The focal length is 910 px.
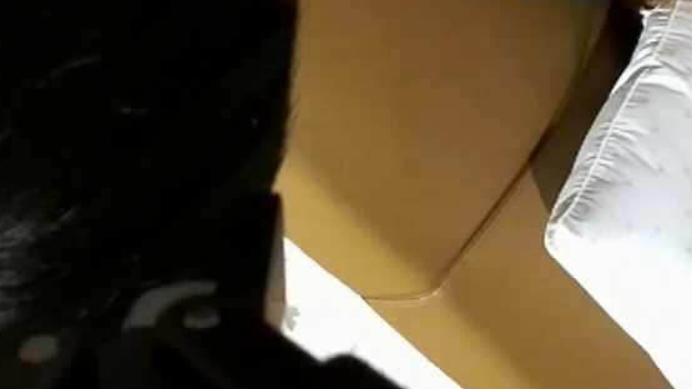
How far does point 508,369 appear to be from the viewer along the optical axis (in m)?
1.193

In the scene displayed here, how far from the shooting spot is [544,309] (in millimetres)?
1166

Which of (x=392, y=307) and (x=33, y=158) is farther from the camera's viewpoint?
(x=392, y=307)

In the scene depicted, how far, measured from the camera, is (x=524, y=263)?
1.134 m

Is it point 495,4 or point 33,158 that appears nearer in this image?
point 33,158

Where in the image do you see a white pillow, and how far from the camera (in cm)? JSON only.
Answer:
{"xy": [660, 251], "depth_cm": 99.1}

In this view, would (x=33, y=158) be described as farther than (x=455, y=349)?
No

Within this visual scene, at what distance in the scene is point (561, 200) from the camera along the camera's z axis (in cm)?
99.7

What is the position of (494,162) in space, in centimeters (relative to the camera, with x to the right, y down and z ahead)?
(17.9, -3.9, 109.8)

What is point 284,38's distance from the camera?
259mm

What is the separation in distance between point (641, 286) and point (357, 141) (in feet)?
1.156

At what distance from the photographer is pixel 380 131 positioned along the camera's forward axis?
0.991m

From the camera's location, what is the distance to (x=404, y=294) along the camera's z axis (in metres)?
1.092

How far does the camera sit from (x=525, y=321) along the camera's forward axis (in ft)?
3.789

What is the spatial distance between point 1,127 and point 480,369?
1.063 meters

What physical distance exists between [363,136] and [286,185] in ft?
0.319

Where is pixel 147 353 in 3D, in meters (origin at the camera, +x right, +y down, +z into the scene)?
(-0.025, 0.020, 0.116)

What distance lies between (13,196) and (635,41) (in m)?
1.096
